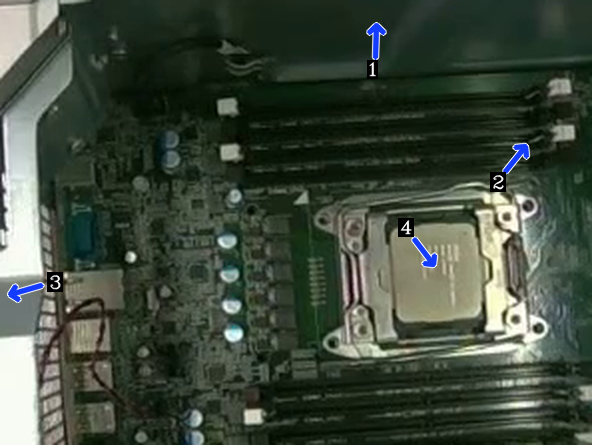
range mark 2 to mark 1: 10.6 centimetres.
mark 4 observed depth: 36.0 centimetres.
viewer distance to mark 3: 20.9 centimetres.
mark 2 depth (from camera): 37.8 centimetres.
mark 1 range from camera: 31.5 centimetres.
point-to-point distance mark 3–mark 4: 20.5 centimetres.
